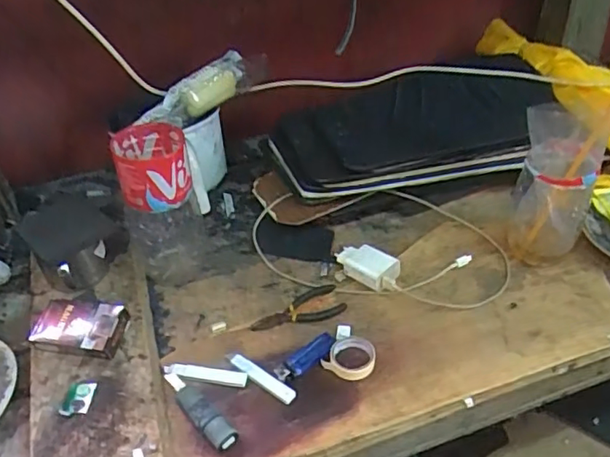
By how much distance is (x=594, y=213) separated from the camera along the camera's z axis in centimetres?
77.3

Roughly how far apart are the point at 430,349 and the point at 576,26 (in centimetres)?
69.7

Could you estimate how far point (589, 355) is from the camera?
62.6 cm

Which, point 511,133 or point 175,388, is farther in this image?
point 511,133

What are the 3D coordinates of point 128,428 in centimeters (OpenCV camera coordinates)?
(-17.4, 19.7, 55.4)

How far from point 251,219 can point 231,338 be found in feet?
0.710

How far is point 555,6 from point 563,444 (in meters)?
0.989

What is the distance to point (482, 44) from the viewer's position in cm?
101.9

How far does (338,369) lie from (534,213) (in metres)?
0.321

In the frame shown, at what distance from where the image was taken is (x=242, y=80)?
82.3 cm

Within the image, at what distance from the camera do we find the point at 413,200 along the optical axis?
0.804m

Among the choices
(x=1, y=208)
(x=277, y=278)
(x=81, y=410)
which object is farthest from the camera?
(x=1, y=208)

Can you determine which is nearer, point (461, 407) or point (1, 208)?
point (461, 407)

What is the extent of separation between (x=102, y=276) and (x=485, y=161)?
0.532m

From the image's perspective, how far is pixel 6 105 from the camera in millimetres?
808

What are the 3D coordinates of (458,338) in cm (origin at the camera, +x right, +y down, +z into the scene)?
(17.5, 12.5, 63.8)

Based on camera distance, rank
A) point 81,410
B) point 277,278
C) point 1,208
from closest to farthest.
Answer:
point 81,410, point 277,278, point 1,208

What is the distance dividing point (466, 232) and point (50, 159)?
0.663 meters

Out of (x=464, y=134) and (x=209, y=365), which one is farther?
(x=464, y=134)

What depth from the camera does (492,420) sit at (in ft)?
2.132

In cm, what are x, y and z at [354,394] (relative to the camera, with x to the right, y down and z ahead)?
(5.3, 17.5, 59.1)

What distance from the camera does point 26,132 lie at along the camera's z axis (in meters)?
0.847

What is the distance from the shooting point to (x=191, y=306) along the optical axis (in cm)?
69.2
